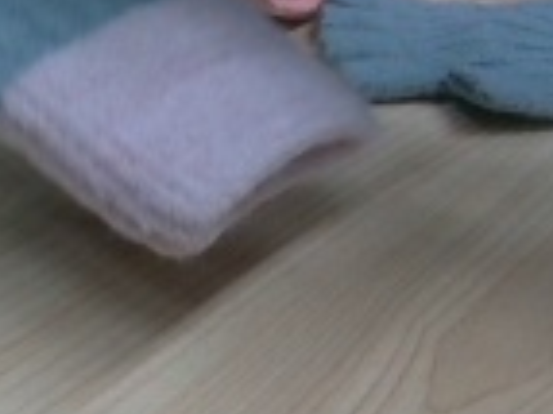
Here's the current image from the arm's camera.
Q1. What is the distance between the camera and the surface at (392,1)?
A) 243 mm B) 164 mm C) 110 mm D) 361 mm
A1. D) 361 mm

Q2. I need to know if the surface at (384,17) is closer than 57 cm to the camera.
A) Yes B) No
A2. A) Yes

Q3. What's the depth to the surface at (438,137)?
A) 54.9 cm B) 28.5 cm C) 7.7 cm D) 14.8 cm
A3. B) 28.5 cm

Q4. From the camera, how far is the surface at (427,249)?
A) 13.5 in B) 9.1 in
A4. B) 9.1 in

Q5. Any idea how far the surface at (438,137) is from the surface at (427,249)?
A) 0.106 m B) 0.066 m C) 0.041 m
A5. B) 0.066 m

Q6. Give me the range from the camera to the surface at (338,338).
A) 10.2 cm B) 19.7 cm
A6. B) 19.7 cm

